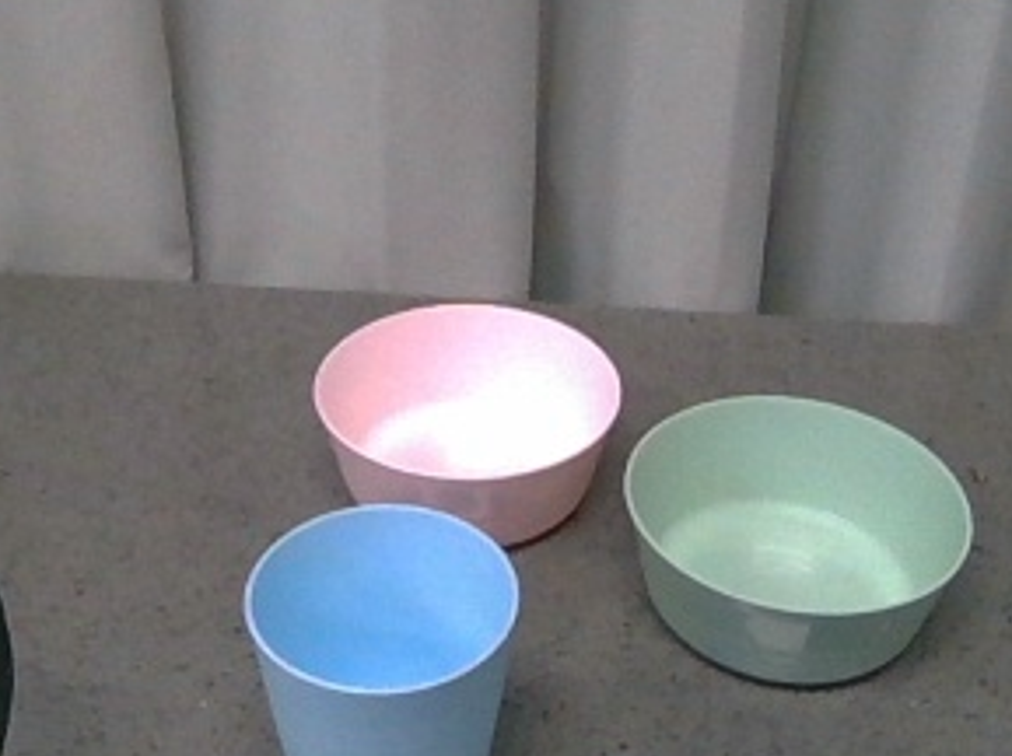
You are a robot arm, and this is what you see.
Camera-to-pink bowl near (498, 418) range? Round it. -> 59 centimeters
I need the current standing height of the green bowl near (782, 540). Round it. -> 5 centimeters
